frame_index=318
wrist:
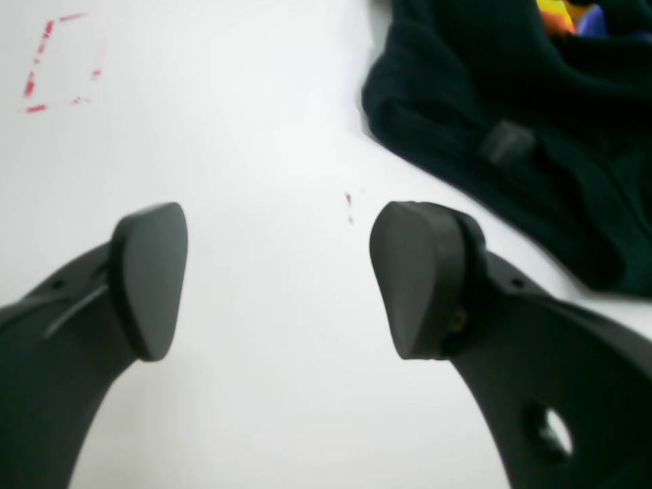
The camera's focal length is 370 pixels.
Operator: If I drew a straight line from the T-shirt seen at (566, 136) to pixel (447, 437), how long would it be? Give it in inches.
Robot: 7.5 inches
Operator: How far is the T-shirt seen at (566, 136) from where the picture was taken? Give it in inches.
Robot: 9.3 inches
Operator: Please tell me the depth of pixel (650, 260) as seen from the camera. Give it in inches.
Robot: 7.8 inches
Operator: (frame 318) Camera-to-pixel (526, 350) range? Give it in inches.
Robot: 2.8 inches
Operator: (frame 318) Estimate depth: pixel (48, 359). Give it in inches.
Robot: 2.4 inches
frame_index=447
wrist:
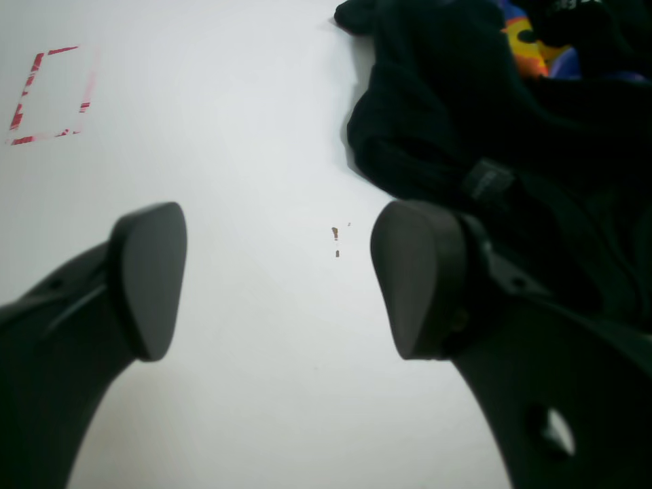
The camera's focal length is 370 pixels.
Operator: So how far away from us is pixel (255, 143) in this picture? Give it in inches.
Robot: 11.9 inches
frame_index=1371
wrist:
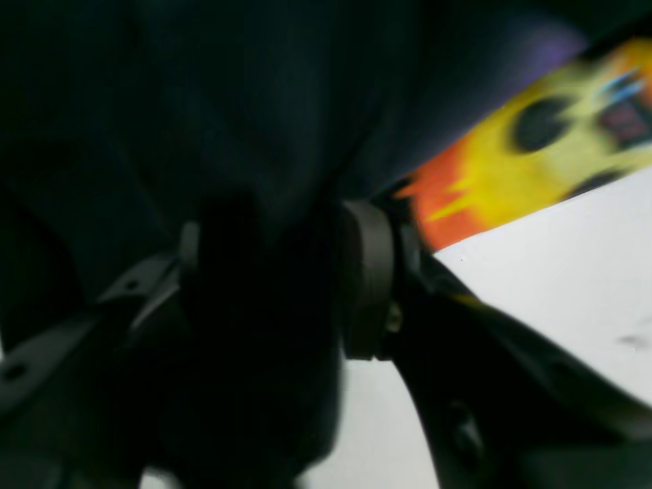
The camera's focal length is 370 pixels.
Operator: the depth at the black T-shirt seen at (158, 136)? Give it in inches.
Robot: 5.1 inches
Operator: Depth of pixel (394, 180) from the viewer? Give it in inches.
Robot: 5.1 inches
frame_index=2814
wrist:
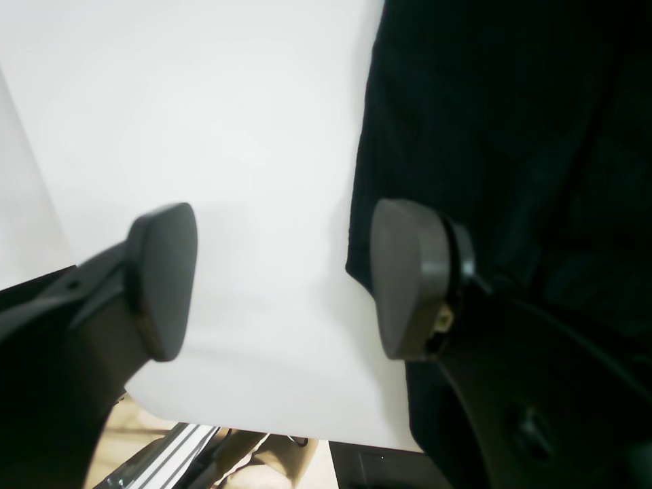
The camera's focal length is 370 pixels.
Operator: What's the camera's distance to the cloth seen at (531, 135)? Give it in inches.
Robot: 6.5 inches
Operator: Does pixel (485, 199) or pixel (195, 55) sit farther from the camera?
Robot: pixel (195, 55)
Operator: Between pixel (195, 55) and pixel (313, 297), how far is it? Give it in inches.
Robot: 6.7 inches
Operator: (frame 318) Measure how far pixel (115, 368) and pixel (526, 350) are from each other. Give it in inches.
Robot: 3.3 inches
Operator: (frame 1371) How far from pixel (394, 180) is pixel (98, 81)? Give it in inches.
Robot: 4.4 inches
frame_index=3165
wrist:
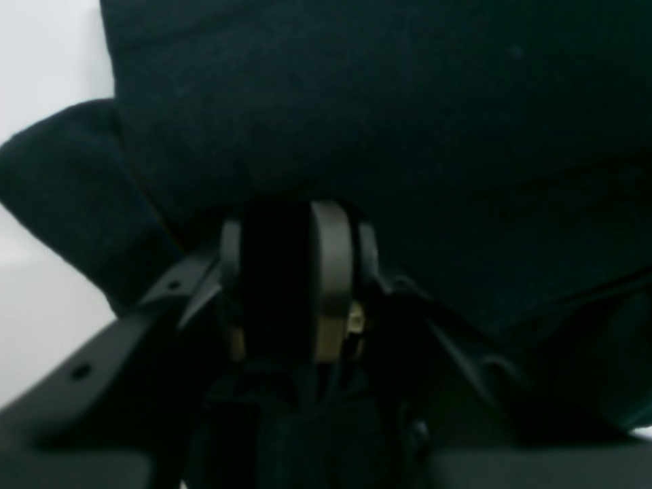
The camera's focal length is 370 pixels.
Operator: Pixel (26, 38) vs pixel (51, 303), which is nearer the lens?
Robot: pixel (26, 38)
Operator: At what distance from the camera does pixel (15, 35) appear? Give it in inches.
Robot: 4.0 inches
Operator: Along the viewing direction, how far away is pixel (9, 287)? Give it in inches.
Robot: 5.3 inches
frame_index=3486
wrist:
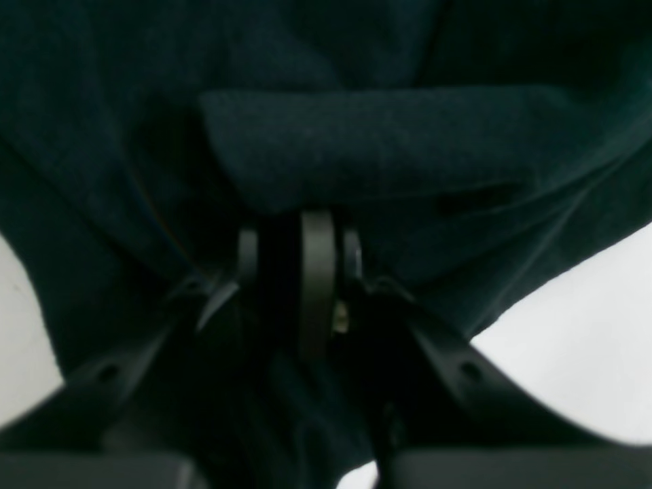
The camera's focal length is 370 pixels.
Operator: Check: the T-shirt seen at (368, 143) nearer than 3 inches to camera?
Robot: no
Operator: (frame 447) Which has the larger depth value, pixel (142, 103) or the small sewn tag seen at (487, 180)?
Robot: pixel (142, 103)
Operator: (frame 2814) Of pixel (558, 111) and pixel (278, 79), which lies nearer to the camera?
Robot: pixel (558, 111)
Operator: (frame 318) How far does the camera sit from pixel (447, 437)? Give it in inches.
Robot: 7.0 inches
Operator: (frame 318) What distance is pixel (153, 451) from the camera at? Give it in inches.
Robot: 7.5 inches
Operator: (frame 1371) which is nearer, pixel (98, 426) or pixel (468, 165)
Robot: pixel (98, 426)
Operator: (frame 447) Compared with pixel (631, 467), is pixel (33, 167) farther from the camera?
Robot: yes
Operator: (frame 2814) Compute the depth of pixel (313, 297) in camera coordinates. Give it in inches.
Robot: 9.4 inches
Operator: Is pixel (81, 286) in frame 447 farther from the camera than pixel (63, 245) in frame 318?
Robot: no
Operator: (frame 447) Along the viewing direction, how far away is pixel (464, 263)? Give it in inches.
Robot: 3.0 inches
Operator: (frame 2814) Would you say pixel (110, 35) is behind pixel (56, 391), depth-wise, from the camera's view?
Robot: yes
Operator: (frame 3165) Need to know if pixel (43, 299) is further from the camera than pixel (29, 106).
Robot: yes
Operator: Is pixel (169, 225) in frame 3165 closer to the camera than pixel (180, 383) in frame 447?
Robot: yes
